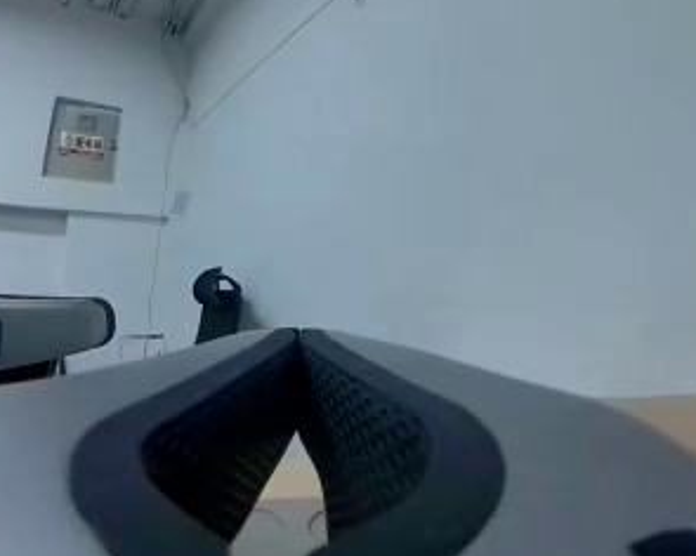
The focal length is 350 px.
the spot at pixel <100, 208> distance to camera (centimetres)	191.8
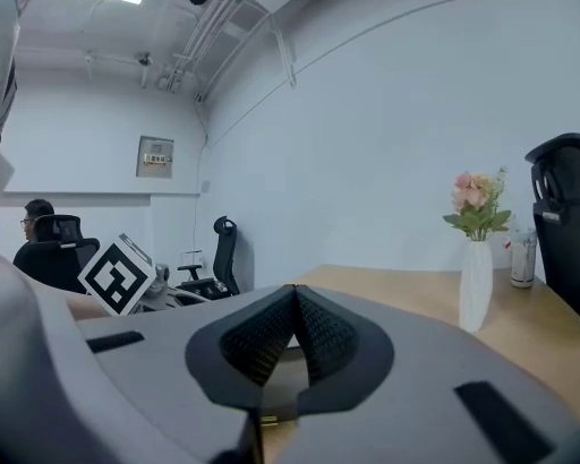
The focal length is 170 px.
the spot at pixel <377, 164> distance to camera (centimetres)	73.2
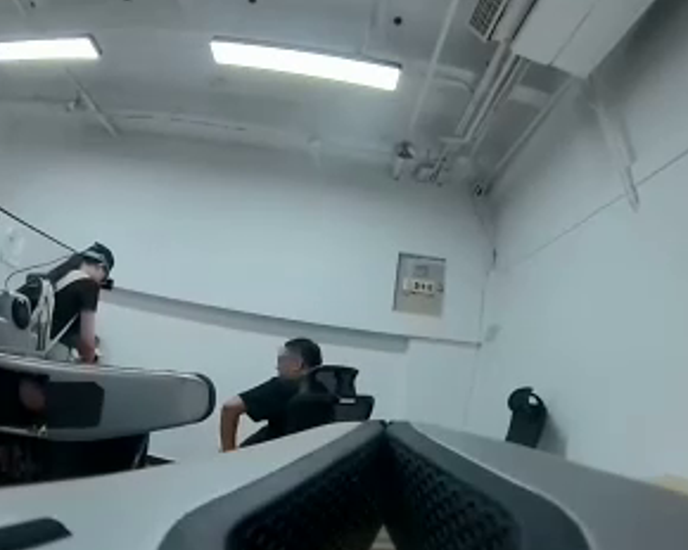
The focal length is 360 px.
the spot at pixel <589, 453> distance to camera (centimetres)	155.7
